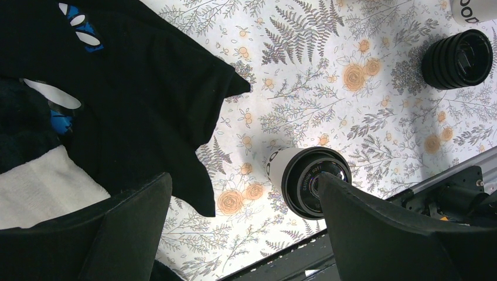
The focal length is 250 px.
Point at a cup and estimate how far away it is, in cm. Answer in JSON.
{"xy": [295, 166], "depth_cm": 29.0}
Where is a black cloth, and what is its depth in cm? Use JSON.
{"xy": [28, 136], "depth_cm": 23.9}
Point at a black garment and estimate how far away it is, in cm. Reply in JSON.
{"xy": [150, 84], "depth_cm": 31.0}
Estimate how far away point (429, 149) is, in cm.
48.8
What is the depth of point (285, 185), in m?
0.29
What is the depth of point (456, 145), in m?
0.51
